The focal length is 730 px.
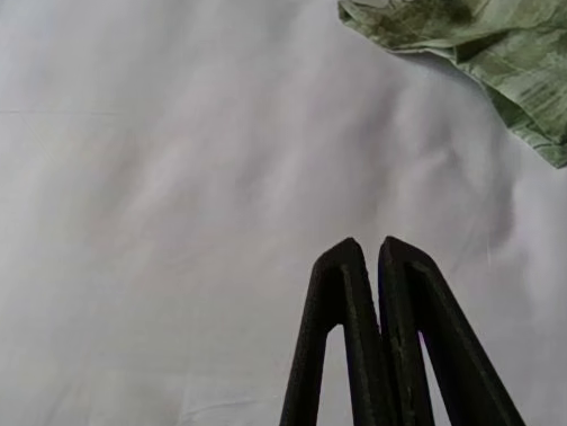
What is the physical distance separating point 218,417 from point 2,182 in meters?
0.177

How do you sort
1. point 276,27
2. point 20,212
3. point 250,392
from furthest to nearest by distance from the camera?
point 276,27 > point 20,212 > point 250,392

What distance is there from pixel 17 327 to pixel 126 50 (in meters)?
0.185

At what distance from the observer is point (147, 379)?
0.319 meters

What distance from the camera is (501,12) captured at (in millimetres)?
453

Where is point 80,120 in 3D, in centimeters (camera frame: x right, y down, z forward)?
(-11.3, -5.0, 41.2)

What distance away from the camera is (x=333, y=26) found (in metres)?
0.449

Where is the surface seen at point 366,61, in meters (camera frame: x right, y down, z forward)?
(0.047, -0.085, 0.429)

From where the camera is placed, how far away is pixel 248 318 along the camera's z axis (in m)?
0.334

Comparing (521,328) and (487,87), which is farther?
(487,87)

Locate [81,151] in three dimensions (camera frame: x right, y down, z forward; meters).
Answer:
(-0.109, -0.032, 0.399)

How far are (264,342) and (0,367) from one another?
12.0cm

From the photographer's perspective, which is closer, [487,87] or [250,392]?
[250,392]

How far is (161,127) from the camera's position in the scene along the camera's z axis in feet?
1.332

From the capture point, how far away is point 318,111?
40.8 cm

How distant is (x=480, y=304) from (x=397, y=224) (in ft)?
0.191

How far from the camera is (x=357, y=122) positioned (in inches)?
15.78

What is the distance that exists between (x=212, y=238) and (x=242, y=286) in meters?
0.032

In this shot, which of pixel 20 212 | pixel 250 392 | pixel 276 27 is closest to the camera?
pixel 250 392

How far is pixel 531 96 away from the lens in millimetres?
378

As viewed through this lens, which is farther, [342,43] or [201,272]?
[342,43]

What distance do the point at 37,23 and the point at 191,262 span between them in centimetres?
20.6

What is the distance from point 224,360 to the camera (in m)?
0.322
